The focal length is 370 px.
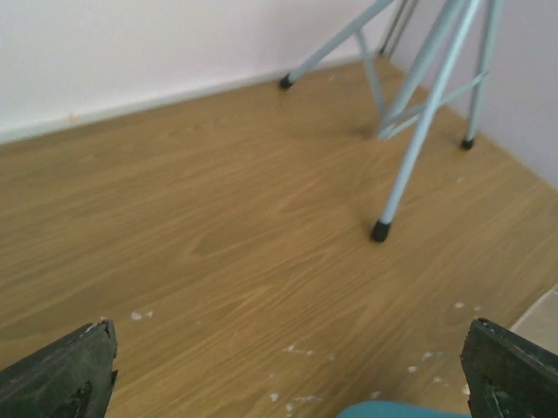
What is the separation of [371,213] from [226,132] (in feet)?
0.720

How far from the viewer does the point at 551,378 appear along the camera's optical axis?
0.063m

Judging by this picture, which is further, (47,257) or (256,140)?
(256,140)

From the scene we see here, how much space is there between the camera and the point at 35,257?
33.8 centimetres

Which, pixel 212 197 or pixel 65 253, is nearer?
pixel 65 253

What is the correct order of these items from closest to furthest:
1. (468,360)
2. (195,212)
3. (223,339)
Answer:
(468,360)
(223,339)
(195,212)

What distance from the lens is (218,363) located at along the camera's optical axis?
317 mm

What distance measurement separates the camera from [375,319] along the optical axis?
1.238 ft

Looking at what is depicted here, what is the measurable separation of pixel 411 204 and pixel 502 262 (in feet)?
0.440

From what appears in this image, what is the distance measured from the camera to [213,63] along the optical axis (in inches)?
21.82

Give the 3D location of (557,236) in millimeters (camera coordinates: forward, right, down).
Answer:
(525, 402, 40)

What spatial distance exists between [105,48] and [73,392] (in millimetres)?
456

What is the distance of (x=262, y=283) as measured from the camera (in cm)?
37.5

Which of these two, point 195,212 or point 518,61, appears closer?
point 195,212

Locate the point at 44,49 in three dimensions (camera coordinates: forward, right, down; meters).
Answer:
(0.399, -0.252, -0.171)

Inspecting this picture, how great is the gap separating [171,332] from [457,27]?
0.394 m

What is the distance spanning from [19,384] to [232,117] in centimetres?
49.0

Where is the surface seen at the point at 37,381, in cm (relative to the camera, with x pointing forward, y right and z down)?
(6.7, -4.4, 3.2)

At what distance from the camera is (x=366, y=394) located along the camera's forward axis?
32.8 cm

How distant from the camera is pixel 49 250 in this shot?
1.133 ft

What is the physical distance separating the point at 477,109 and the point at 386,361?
1.289ft

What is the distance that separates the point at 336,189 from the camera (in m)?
0.483

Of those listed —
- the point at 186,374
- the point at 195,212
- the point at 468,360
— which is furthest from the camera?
the point at 195,212
